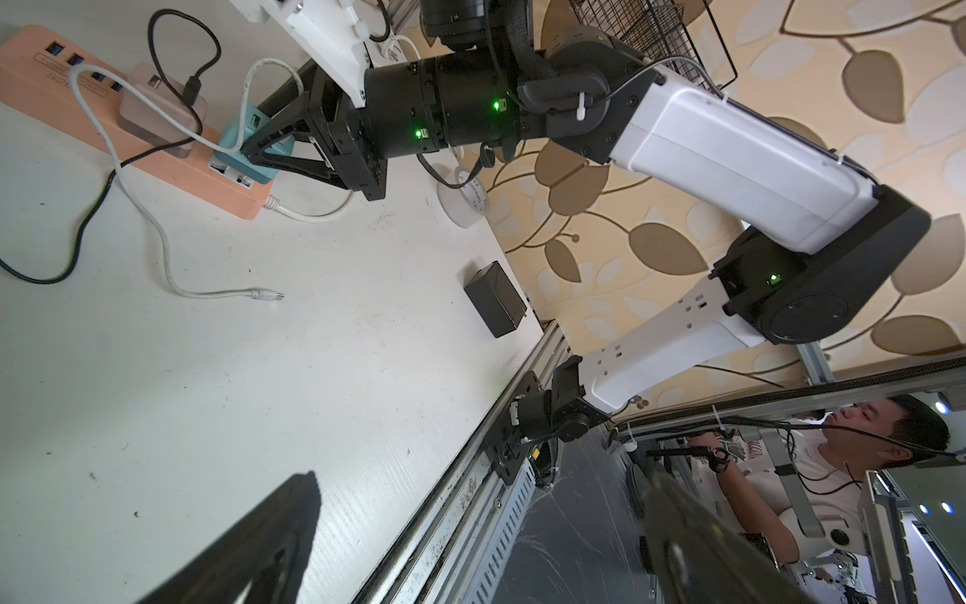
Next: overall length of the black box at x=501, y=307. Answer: 10.6cm
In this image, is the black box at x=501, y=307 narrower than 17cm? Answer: yes
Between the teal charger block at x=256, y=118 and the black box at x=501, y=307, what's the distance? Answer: 37.5cm
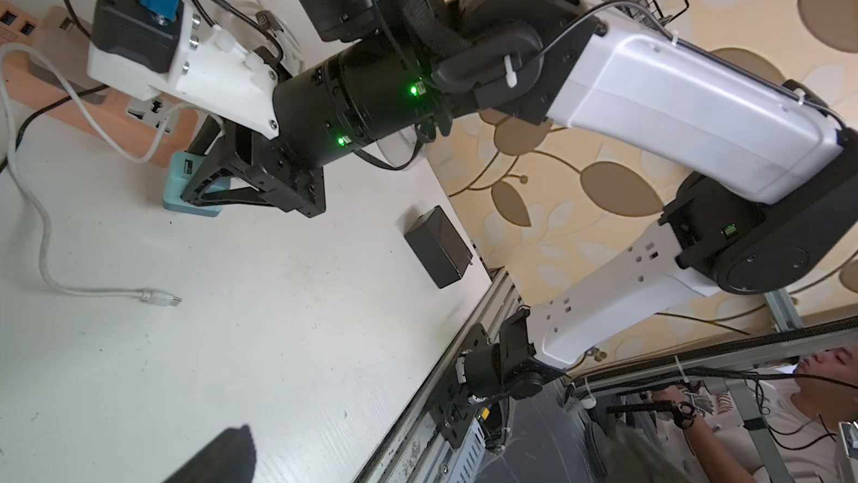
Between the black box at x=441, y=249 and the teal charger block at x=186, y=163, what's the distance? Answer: 33.8cm
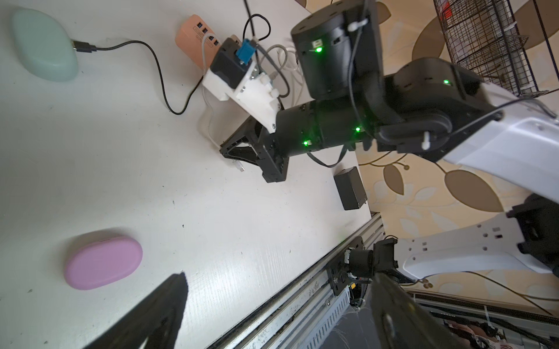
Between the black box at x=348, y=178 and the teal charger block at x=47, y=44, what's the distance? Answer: 56.0cm
